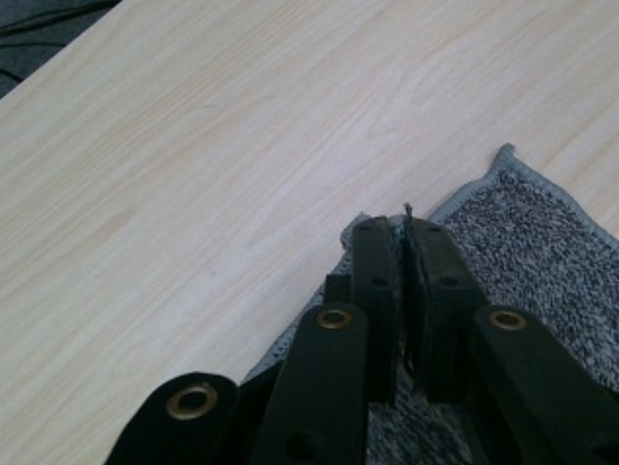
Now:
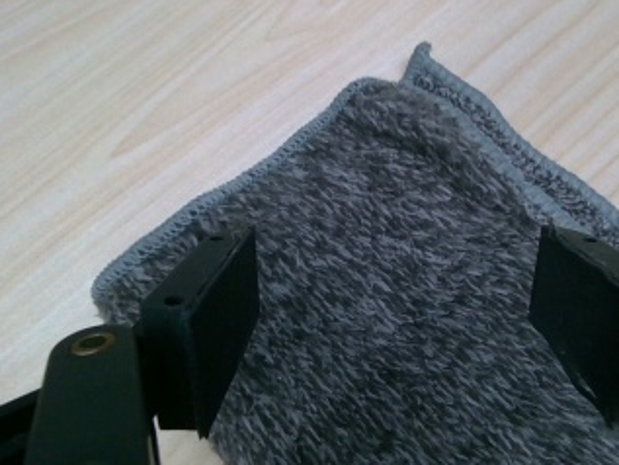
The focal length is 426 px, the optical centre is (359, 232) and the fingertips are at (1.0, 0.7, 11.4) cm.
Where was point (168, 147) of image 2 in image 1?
[295, 236]
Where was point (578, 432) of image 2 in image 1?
out of view
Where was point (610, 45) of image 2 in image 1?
out of view
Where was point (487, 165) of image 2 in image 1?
[568, 252]
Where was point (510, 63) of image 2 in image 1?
[586, 153]
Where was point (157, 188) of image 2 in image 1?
[288, 272]
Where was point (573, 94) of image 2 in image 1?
out of view
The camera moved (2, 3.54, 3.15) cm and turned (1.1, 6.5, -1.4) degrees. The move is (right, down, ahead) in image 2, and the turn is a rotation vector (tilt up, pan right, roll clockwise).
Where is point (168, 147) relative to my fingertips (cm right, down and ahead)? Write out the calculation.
Match in image 1: (295, 236)
Lens distortion: small
Without the rotation = (295, 236) rotated by (-1.1, -6.5, 1.4) degrees = (244, 242)
Shift in y = 242 - 147 = 95 px
Pixels from centre = 242 - 232 = 10 px
Depth = (focal length * move down - pixels from centre * move ahead) / shift = (426 * 3.54 - 10 * 3.15) / 95 = (1508.04 - 31.5) / 95 = 1476.54 / 95 = 15.5 cm
Right of the camera = (x - centre x) * depth / focal length = (168 - 359) * 15.5 / 426 = -6.9 cm
Down from the camera = (y - centre y) * depth / focal length = (147 - 232) * 15.5 / 426 = -3.1 cm
From the fingertips = (right, down, depth) - fingertips = (-6.9, -3.1, 15.5) - (1.0, 0.7, 11.4) = (-7.9, -3.8, 4.1) cm
Between the fingers? no
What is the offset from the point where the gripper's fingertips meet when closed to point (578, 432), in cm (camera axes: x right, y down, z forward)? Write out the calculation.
Match in image 1: out of view, so can't triangulate
Depth by eye ~ 12.4 cm
Right of the camera = (x - centre x) * depth / focal length = (578 - 359) * 12.4 / 426 = 6.4 cm
Down from the camera = (y - centre y) * depth / focal length = (432 - 232) * 12.4 / 426 = 5.8 cm
From the fingertips = (right, down, depth) - fingertips = (6.4, 5.8, 12.4) - (1.0, 0.7, 11.4) = (5.4, 5.1, 1.0) cm
Between the fingers? no
